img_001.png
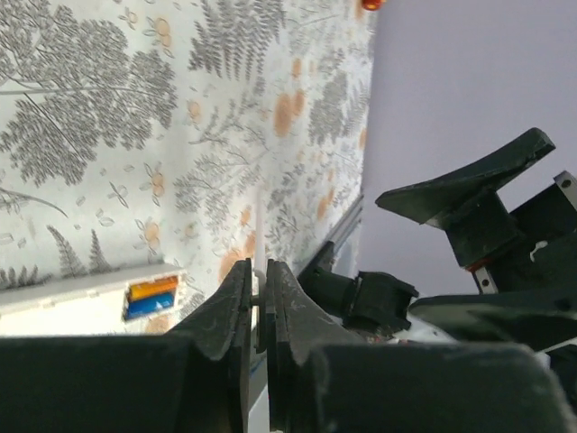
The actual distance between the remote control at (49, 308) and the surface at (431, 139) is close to 70.9 centimetres.
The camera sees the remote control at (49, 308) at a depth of 17.6 centimetres.
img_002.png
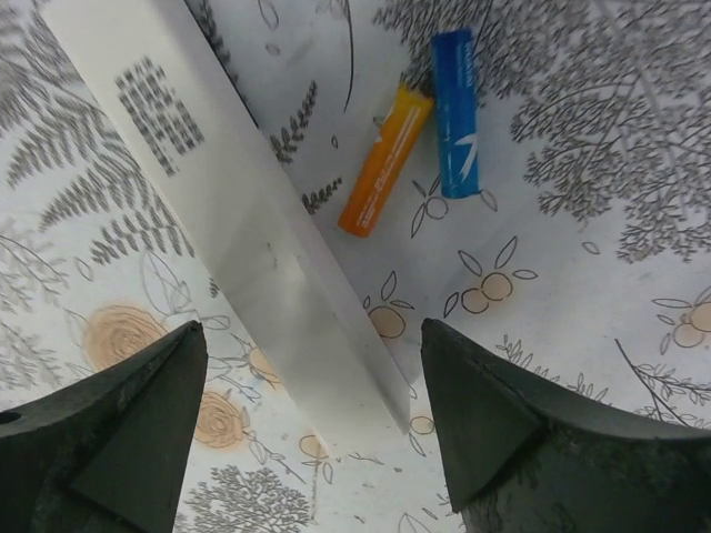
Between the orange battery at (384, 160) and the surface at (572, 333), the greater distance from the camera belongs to the surface at (572, 333).
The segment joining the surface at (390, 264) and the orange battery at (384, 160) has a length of 3.5 centimetres.
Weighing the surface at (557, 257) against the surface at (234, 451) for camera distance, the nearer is the surface at (557, 257).
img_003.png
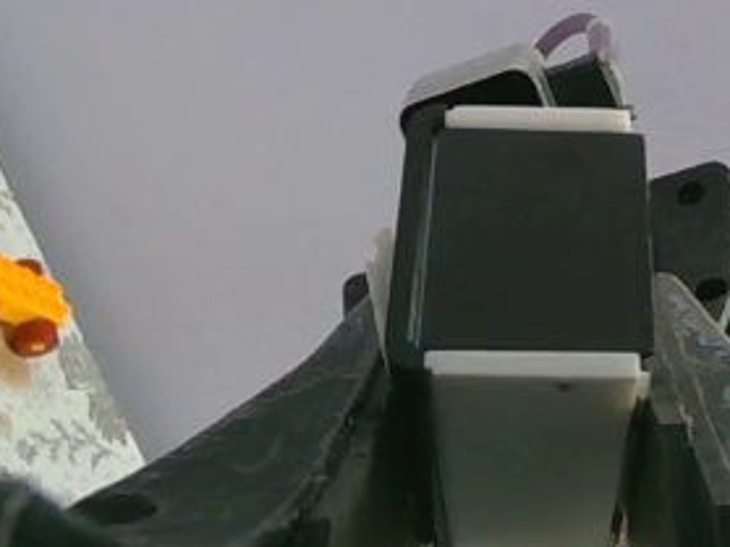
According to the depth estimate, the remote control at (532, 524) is 12.3 centimetres from the camera.
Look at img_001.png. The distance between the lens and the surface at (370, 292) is 53.9 centimetres.
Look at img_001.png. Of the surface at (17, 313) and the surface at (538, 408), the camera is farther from the surface at (17, 313).
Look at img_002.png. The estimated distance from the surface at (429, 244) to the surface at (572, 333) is 5.4 centimetres.
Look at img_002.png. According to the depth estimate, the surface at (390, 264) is 15.4 centimetres from the camera.
